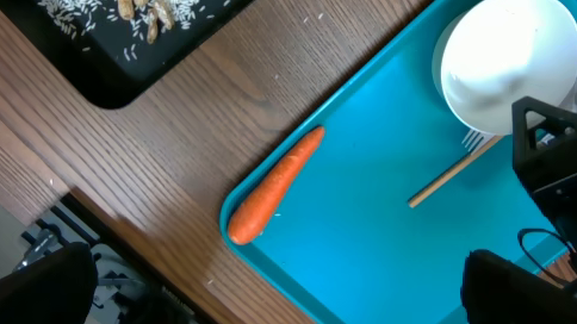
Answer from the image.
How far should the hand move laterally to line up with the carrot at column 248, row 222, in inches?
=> 1.2 in left
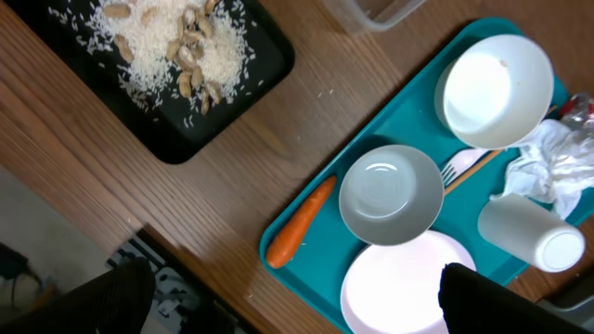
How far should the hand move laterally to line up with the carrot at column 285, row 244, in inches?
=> 0.6 in left
